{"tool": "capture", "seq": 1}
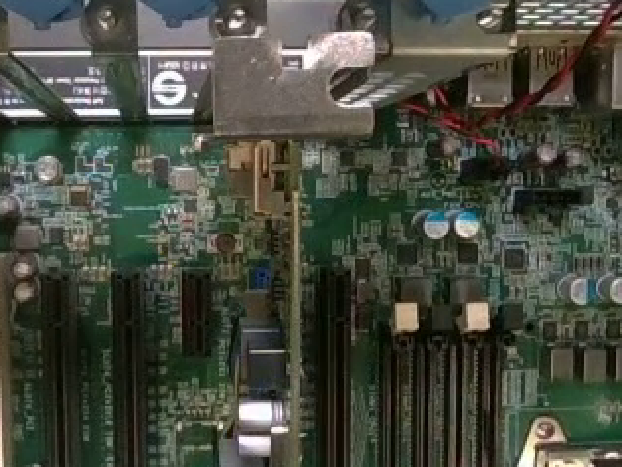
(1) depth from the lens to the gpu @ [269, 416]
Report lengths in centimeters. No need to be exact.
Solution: 13cm
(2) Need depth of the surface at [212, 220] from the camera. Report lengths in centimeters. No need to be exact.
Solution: 23cm
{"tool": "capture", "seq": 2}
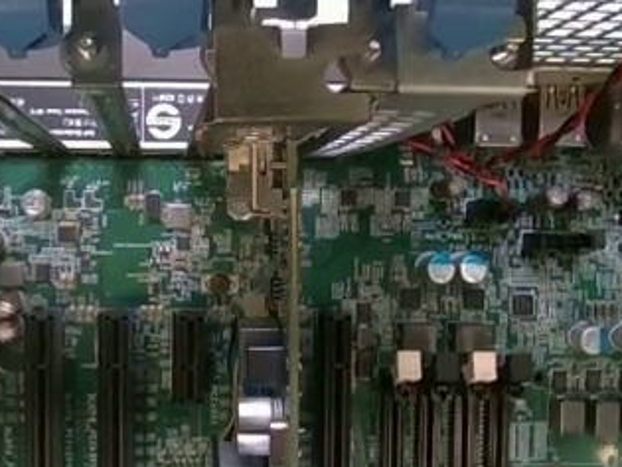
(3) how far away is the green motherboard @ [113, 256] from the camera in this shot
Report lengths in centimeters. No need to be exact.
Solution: 22cm
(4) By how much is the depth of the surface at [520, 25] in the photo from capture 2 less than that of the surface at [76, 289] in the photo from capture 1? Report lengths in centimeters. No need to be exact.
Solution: 10cm
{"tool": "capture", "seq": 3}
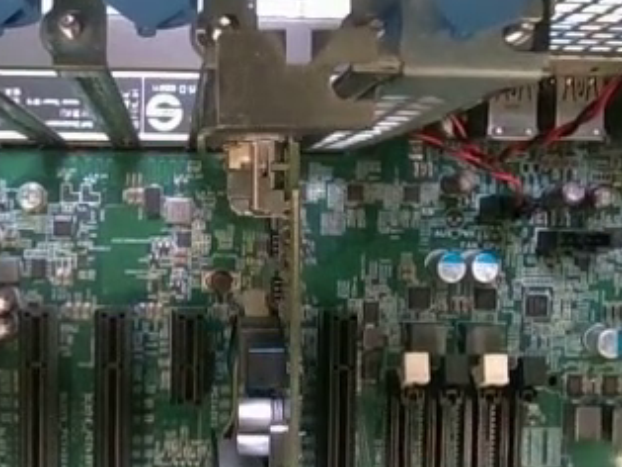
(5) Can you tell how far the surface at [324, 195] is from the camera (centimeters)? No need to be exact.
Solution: 22cm
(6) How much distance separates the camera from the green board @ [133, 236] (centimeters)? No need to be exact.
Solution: 21cm
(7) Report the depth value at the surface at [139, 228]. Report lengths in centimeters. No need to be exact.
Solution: 21cm
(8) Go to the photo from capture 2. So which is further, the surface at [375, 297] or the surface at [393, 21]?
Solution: The surface at [375, 297]
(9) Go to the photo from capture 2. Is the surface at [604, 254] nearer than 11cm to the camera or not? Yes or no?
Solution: No
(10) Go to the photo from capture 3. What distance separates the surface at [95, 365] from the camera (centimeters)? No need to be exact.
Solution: 21cm
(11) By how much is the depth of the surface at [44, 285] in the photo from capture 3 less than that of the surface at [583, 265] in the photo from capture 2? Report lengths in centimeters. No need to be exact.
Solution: 4cm
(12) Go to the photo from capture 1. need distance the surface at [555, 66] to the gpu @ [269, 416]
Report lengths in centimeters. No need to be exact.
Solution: 15cm
